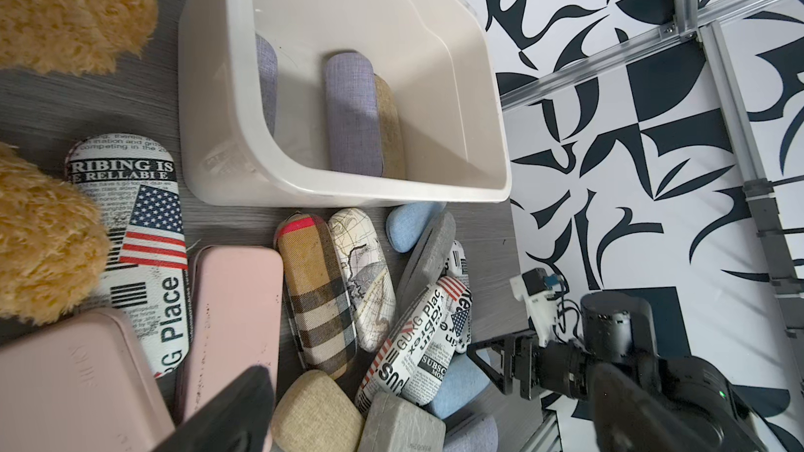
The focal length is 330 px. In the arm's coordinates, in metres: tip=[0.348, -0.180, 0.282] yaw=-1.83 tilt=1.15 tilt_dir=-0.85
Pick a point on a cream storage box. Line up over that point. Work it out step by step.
Cream storage box: pixel (227, 68)
Going straight down, the gripper lands at: (167, 362)
Error right in the image ≈ -0.044 m (as if seen from straight overhead; perspective puts the point's pixel right of the landing spot)
Error up in the image ≈ 0.133 m
Image right, in the arm's axes = (cos(yaw), sin(yaw)) = (cos(-1.83), sin(-1.83)) = (-0.256, -0.967)
Image up, in the arm's axes = (-sin(yaw), cos(yaw)) = (0.967, -0.256)
Move = error right × image right + error up × image up = -0.044 × (-0.256, -0.967) + 0.133 × (0.967, -0.256) = (0.140, 0.008) m
New position = tip + move = (0.348, -0.180) + (0.140, 0.008) = (0.488, -0.172) m
Length of the move = √(0.140² + 0.008²) = 0.140 m
Lined up before the move (within 0.02 m)? 0.140 ≥ 0.02, so no
